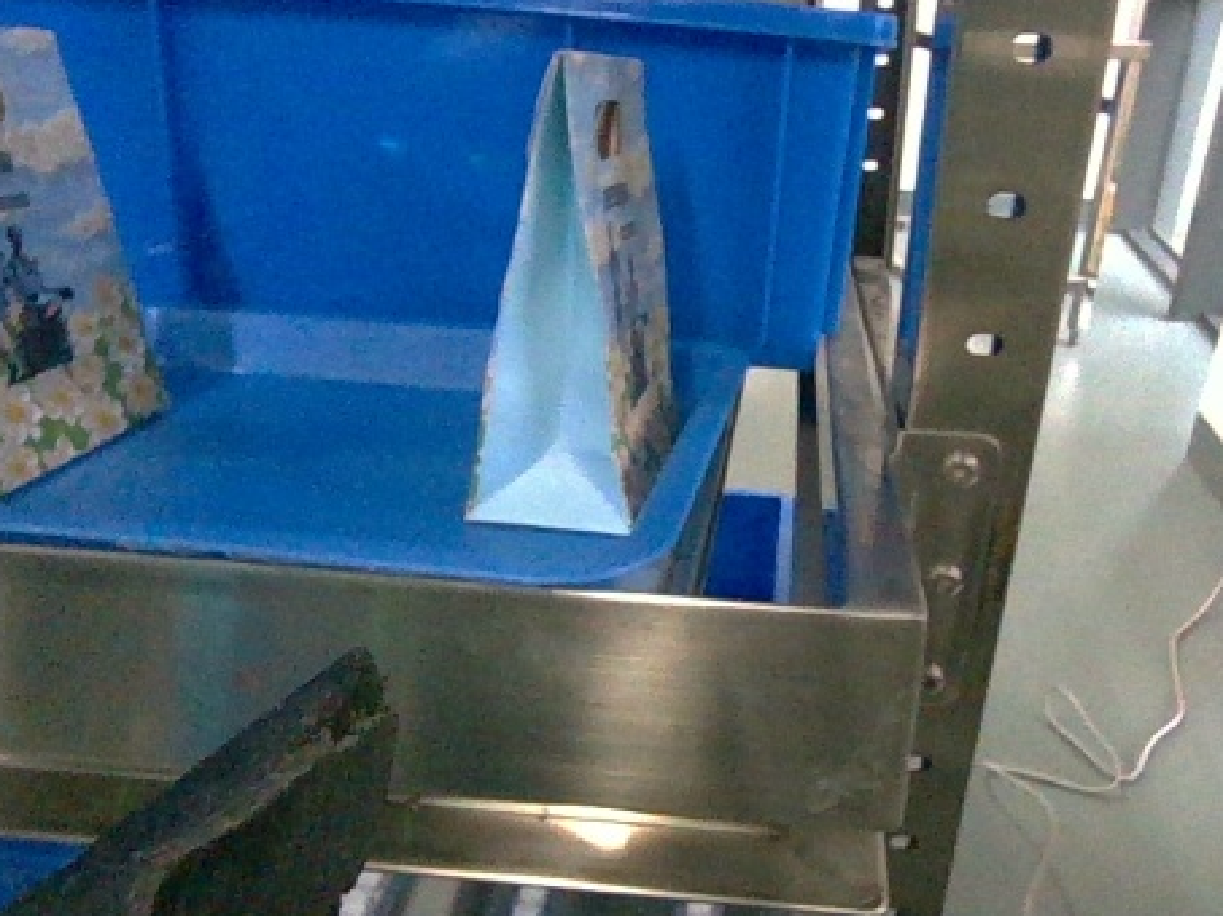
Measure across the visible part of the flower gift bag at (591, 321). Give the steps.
Physical size ≈ 17.3 cm
Endpoints: (565, 529), (626, 59)
Size in the image = √((626 − 565)² + (529 − 59)²) = 474 px
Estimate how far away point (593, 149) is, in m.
0.352
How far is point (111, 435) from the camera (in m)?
0.412
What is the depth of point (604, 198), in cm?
36.6
